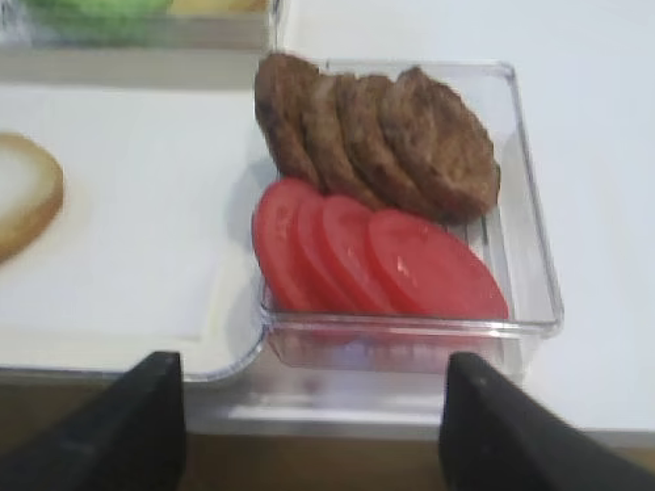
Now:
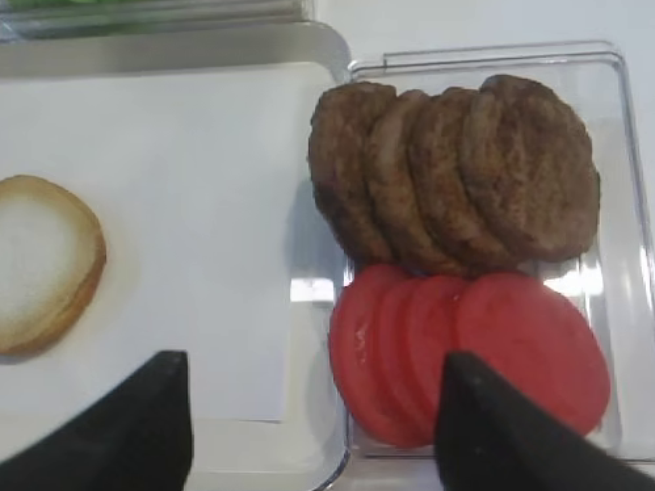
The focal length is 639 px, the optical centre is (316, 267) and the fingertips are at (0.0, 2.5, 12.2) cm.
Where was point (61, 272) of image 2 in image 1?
[17, 201]
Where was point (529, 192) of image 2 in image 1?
[436, 146]
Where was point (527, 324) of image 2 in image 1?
[436, 254]
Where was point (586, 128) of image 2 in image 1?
[487, 133]
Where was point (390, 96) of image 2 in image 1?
[327, 74]
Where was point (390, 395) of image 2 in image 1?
[308, 270]
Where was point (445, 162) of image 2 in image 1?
[367, 109]
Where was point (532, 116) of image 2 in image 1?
[442, 106]
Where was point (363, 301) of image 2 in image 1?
[287, 197]
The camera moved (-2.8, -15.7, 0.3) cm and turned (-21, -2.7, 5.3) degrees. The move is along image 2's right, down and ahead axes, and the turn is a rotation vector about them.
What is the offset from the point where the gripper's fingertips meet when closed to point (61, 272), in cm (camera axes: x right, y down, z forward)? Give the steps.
In image 1: (17, 201)
Lens distortion: small
Corrected for the turn = (17, 201) rotated by (21, 2.7, -5.3) degrees = (8, -21)
Disparity in y = -21 - 272 = -293 px
Pixels from centre = -21 - 267 = -288 px
Depth = (focal length * move down - pixels from centre * move ahead) / disparity = (639 * (-15.7) - (-288) * 0.3) / (-293) = (-10032.3 - (-86.4)) / (-293) = -9945.9 / (-293) = 33.9 cm
Right of the camera = (x - centre x) * depth / focal length = (61 - 316) * 33.9 / 639 = -13.5 cm
Down from the camera = (y - centre y) * depth / focal length = (272 - 267) * 33.9 / 639 = 0.3 cm
From the fingertips = (right, down, depth) - fingertips = (-13.5, 0.3, 33.9) - (0.0, 2.5, 12.2) = (-13.5, -2.2, 21.7) cm
Between the fingers? no
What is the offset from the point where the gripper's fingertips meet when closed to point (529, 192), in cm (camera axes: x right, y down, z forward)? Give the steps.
In image 1: (436, 146)
Lens distortion: small
Corrected for the turn = (436, 146) rotated by (21, 2.7, -5.3) degrees = (464, -146)
Disparity in y = -146 - 192 = -338 px
Pixels from centre = -146 - 267 = -413 px
Depth = (focal length * move down - pixels from centre * move ahead) / disparity = (639 * (-15.7) - (-413) * 0.3) / (-338) = (-10032.3 - (-123.9)) / (-338) = -9908.4 / (-338) = 29.3 cm
Right of the camera = (x - centre x) * depth / focal length = (529 - 316) * 29.3 / 639 = 9.8 cm
Down from the camera = (y - centre y) * depth / focal length = (192 - 267) * 29.3 / 639 = -3.4 cm
From the fingertips = (right, down, depth) - fingertips = (9.8, -3.4, 29.3) - (0.0, 2.5, 12.2) = (9.8, -5.9, 17.1) cm
Between the fingers? no
